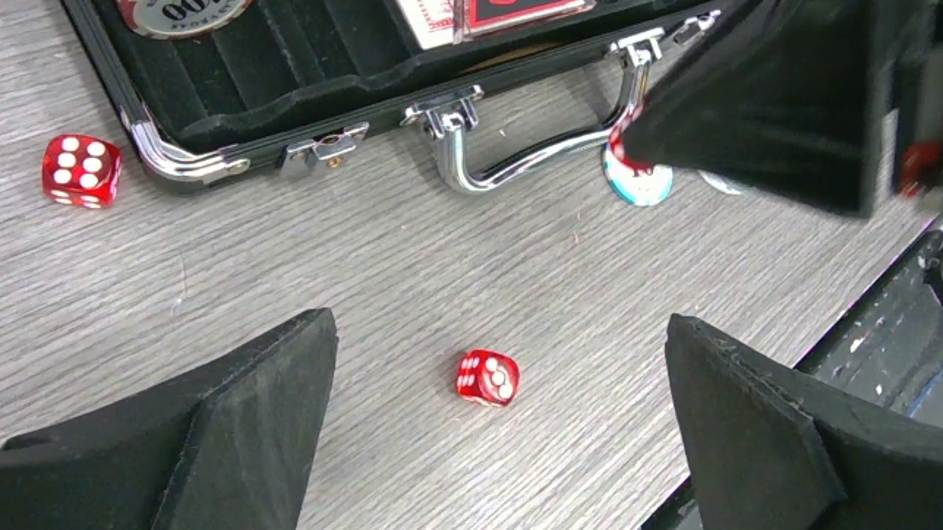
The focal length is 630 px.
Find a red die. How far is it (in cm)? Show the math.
Position in the image: (81, 157)
Endpoints: (76, 206), (86, 136)
Apparent span = √((86 - 76)² + (206 - 136)²) = 71 px
True span ≈ 2.1 cm
Distance = focal length · true span / apparent span = 630 · 2.1 / 71 = 18.6 cm
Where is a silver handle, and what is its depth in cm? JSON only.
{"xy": [451, 116], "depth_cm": 22.8}
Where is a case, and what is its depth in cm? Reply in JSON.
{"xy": [292, 57], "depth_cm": 21.2}
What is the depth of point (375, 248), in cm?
23.7
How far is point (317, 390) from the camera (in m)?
0.14
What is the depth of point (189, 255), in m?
0.21
